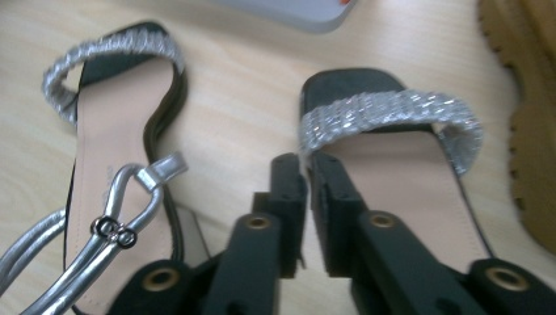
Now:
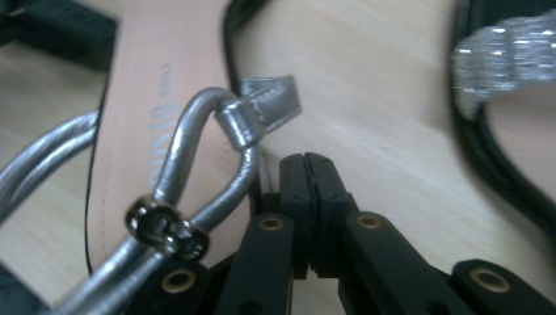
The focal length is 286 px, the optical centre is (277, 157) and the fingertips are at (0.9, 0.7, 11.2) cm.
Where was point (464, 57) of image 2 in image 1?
[305, 125]
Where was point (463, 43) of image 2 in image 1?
[304, 118]
